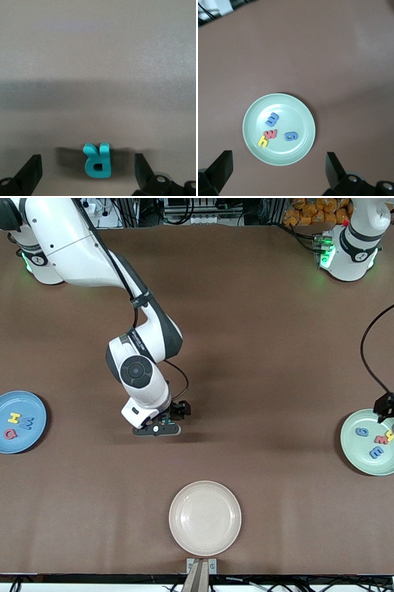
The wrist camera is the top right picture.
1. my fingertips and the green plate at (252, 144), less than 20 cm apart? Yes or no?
No.
